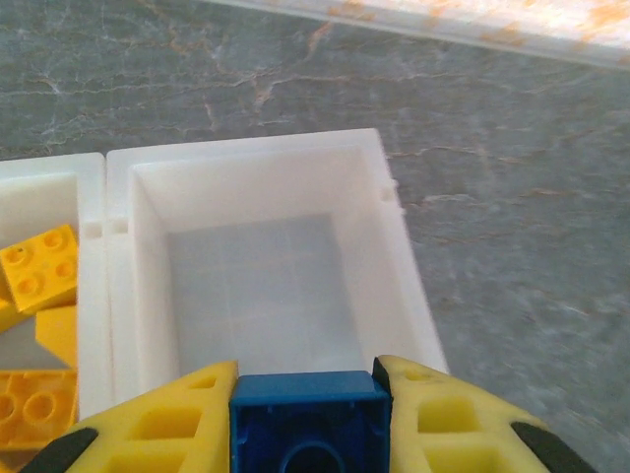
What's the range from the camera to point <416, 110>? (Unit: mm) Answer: 292 millimeters
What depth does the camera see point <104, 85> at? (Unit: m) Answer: 0.262 meters
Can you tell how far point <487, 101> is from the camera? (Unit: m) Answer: 0.305 meters
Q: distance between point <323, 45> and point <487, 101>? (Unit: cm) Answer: 13.7 centimeters
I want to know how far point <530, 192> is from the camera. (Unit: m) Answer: 0.280 meters
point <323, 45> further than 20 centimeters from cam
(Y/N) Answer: Y
